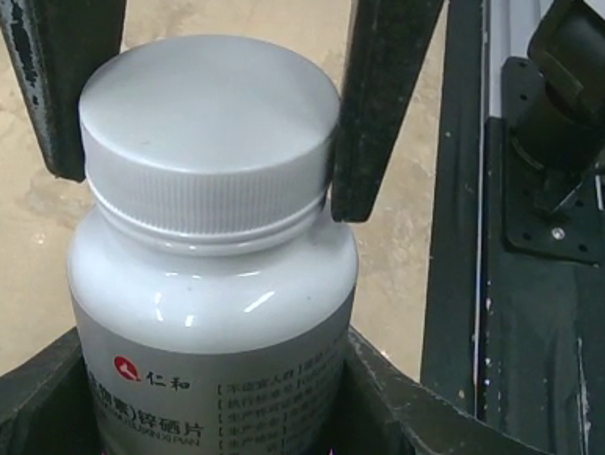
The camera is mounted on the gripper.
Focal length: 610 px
closer to viewer the point at (224, 135) vs the point at (423, 129)	point at (224, 135)
cap position in the image	(209, 132)
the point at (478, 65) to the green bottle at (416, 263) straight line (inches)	not visible
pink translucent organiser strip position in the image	pink translucent organiser strip not visible
